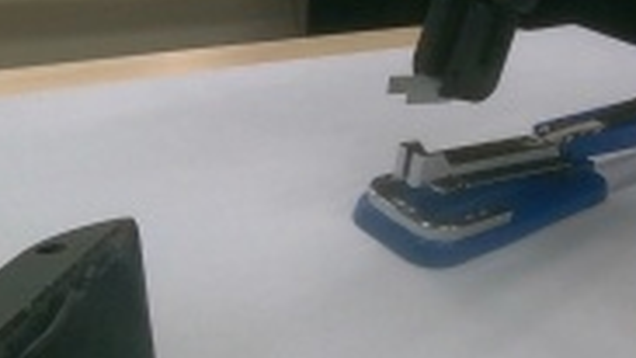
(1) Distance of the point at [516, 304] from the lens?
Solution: 28.5 cm
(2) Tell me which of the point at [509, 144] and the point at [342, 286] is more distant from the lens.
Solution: the point at [509, 144]
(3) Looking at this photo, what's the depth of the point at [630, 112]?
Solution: 39.3 cm
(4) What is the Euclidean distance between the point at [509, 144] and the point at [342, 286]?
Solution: 11.5 cm
